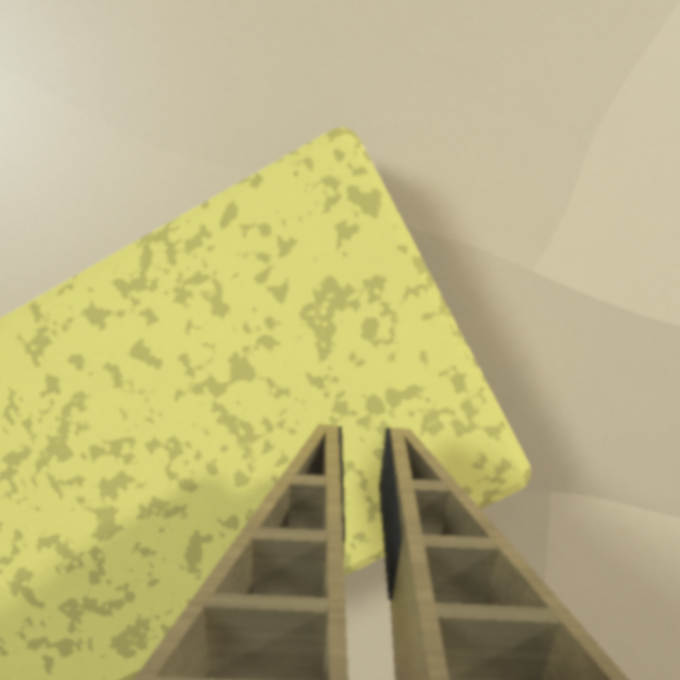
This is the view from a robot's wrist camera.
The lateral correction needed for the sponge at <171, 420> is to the left.
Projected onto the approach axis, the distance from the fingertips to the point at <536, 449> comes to 3 centimetres.
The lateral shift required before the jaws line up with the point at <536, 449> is 4 centimetres to the right.
